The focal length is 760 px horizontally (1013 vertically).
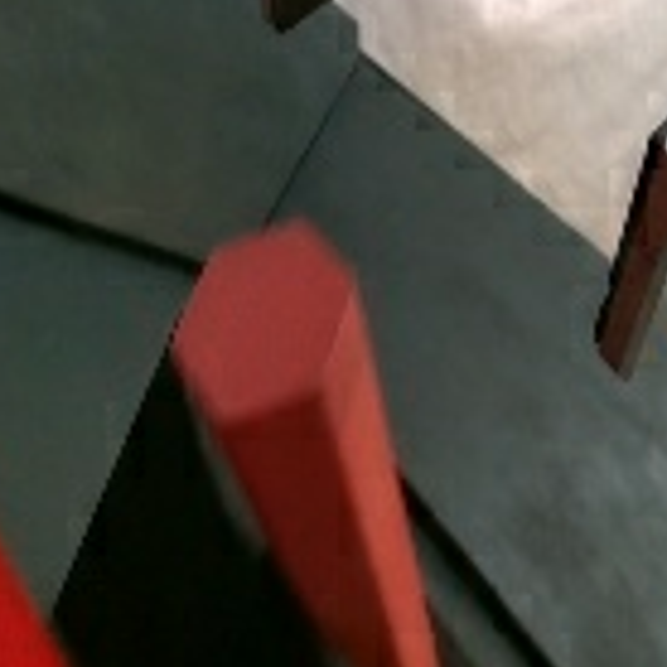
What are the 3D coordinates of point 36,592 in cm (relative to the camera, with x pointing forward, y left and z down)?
(22.2, 8.3, 5.4)

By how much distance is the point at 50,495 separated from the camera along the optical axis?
0.257m

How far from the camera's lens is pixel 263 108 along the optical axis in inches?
21.37

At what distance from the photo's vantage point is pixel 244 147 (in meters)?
0.526

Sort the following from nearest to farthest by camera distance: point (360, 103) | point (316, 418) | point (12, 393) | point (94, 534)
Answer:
1. point (316, 418)
2. point (94, 534)
3. point (12, 393)
4. point (360, 103)

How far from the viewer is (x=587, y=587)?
37.5 cm

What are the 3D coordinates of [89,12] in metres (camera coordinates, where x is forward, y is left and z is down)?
(0.436, 0.138, -0.137)

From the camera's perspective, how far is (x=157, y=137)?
0.466 meters

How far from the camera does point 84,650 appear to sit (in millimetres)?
213

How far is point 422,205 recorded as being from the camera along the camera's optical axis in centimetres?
53.6

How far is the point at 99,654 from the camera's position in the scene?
209 mm

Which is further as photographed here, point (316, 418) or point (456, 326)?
point (456, 326)

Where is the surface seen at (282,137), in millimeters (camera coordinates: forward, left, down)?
(558, 36, -108)

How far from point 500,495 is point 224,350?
0.990ft

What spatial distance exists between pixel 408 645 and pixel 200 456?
2.69 inches

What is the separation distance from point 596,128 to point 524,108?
6.6 centimetres

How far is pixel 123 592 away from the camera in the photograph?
0.207 m

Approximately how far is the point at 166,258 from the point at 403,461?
173mm

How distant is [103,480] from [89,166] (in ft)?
0.629

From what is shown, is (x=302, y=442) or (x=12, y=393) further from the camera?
(x=12, y=393)

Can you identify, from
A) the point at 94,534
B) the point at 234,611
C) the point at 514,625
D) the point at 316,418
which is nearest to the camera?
the point at 316,418

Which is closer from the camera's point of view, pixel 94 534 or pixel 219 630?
pixel 219 630

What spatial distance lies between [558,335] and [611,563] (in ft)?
0.400
